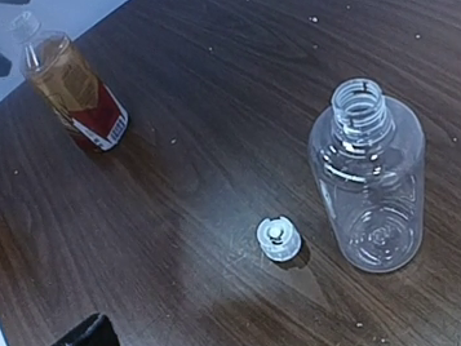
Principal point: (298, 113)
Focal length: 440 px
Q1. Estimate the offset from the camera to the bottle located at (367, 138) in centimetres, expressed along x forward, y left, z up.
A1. (22.7, -3.6, -1.3)

